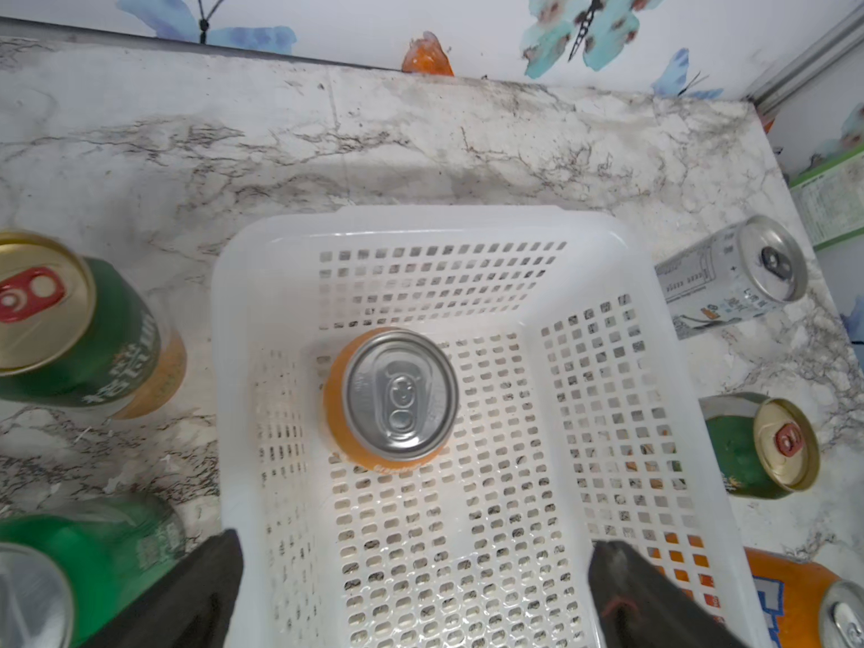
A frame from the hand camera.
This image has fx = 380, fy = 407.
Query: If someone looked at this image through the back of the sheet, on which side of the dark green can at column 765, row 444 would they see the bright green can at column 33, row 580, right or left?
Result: Right
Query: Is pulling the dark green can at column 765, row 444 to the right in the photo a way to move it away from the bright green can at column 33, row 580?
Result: Yes
